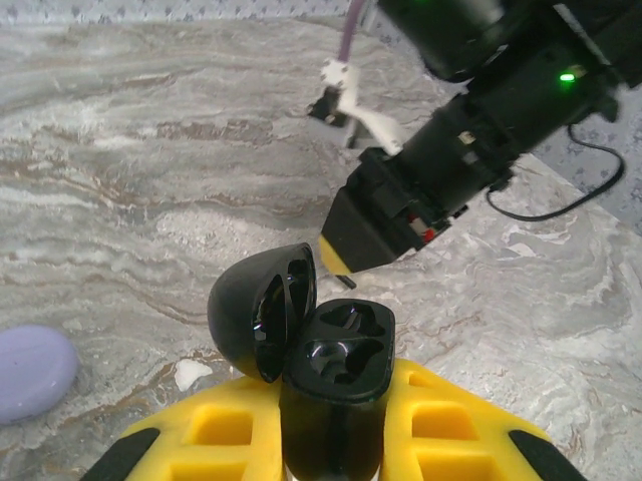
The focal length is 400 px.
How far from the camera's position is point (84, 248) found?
27.0cm

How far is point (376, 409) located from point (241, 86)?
0.460 metres

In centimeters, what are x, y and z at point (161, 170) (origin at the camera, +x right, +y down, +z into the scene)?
(-14.2, -6.1, 33.8)

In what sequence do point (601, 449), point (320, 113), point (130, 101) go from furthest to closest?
point (130, 101)
point (601, 449)
point (320, 113)

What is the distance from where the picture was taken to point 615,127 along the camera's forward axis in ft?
1.905

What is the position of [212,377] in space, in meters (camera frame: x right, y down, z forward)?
(-0.070, 0.084, 0.242)

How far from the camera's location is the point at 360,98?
53.7 cm

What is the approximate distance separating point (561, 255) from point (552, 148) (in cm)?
27.8

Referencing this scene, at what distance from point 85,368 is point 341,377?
0.684 ft

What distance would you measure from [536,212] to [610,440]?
271mm

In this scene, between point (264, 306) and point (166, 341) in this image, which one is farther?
point (166, 341)

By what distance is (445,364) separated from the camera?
11.94 inches

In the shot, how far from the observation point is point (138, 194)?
0.313m

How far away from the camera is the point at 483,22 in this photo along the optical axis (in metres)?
0.196

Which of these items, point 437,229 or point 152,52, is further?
point 152,52

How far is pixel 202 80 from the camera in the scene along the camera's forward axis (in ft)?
1.460

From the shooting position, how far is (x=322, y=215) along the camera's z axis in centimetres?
36.6
